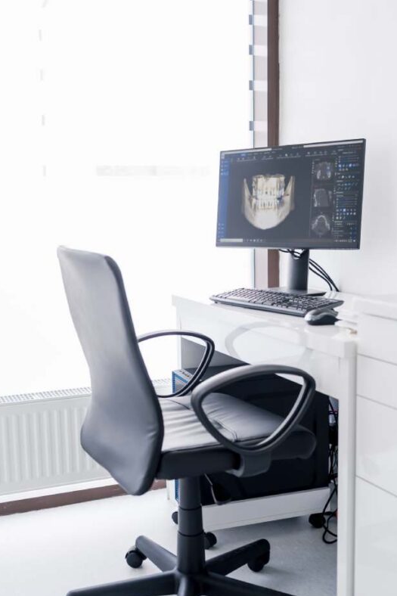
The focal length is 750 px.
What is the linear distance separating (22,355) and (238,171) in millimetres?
1047

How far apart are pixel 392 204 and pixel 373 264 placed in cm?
22

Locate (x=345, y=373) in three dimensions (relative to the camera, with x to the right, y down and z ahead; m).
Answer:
(0.34, 0.18, 1.73)

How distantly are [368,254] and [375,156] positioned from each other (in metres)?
0.32

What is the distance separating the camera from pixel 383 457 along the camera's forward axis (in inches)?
64.9

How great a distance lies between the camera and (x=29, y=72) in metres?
2.70

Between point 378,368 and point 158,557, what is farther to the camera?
point 158,557

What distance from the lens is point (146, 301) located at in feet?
9.66

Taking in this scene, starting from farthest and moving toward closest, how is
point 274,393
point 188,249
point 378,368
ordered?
point 188,249, point 274,393, point 378,368

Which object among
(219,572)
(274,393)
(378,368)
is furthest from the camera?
(274,393)

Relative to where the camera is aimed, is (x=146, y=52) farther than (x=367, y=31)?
Yes

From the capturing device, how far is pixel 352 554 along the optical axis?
1.77m

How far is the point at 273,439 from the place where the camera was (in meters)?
1.75

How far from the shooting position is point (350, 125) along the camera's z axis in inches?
99.6

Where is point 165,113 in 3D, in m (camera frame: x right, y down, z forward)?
(-0.13, -0.72, 2.93)

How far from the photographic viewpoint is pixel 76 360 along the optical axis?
2.87 m

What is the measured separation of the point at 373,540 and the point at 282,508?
2.83ft

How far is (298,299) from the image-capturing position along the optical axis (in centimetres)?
219

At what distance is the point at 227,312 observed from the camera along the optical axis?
2242 millimetres

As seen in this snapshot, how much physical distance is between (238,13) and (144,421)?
197 cm

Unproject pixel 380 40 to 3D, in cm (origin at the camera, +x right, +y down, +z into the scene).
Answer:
(57, -81, 235)

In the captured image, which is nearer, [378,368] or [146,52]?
[378,368]

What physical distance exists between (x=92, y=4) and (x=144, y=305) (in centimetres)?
114
